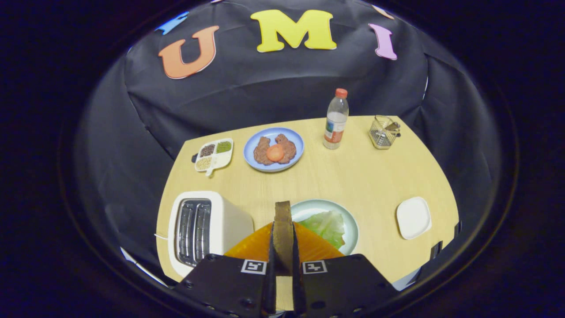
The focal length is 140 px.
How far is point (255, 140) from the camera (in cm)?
51.4
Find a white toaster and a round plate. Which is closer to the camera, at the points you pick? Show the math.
White toaster: pixel (210, 225), depth ≈ 17.6 cm
Round plate: pixel (269, 133), depth ≈ 53.9 cm
Comparison: 17.6 < 53.9
Answer: white toaster
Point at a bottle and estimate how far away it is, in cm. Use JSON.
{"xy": [338, 108], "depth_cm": 35.0}
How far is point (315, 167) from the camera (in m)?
0.438
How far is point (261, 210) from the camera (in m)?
0.356
